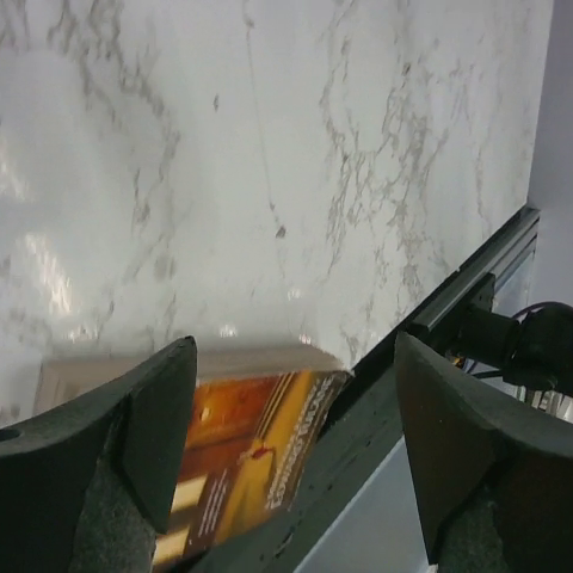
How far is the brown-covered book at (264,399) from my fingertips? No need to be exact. 5 inches.
